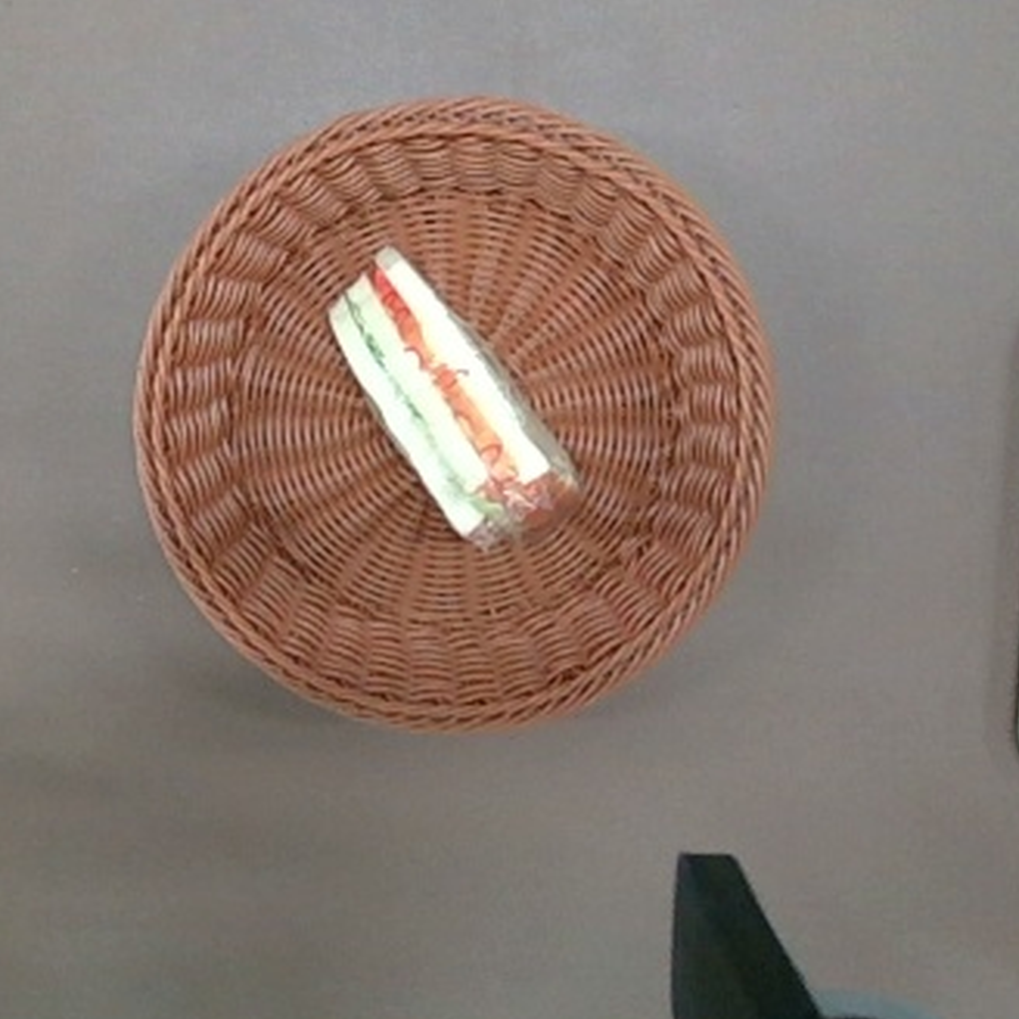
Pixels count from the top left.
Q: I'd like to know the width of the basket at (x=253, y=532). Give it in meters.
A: 0.293
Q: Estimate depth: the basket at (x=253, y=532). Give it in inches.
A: 23.8
